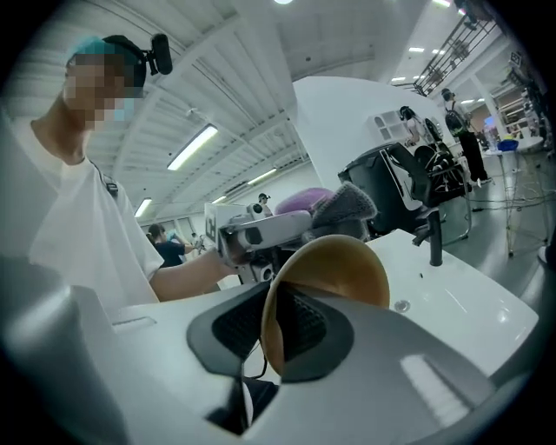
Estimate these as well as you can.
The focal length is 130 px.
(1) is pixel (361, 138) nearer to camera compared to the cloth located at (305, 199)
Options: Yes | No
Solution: No
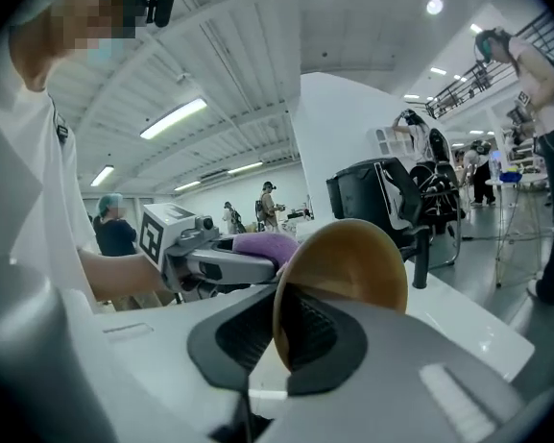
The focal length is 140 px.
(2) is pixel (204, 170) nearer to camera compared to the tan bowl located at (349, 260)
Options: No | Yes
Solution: No
